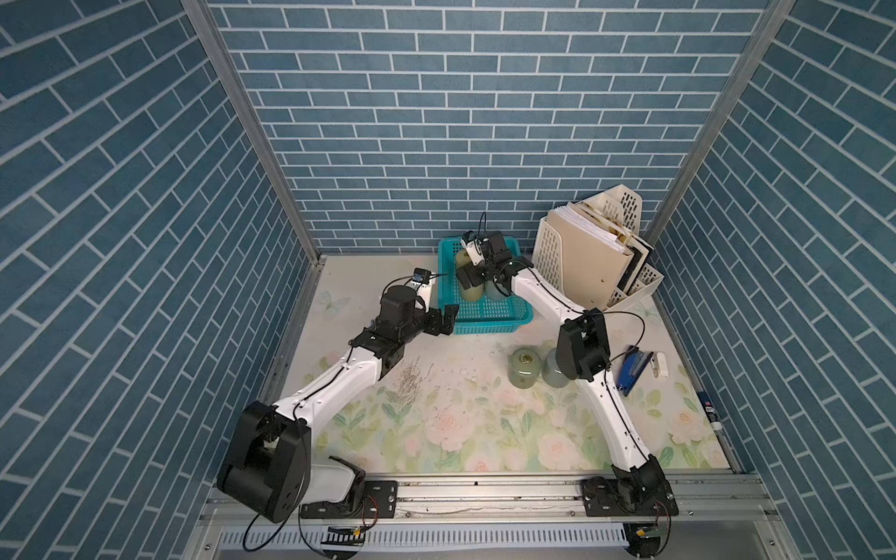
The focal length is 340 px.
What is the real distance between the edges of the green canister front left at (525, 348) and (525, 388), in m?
0.113
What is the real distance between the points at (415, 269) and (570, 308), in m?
0.336
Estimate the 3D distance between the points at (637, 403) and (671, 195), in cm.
64.0
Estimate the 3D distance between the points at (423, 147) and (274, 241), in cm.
52.7
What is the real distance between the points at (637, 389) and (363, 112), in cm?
103.0
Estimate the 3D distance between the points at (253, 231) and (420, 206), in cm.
48.1
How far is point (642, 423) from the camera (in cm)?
87.1
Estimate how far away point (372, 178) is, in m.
1.044
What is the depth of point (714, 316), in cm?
92.3
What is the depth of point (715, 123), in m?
0.896
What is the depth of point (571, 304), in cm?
69.4
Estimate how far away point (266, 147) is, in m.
0.933
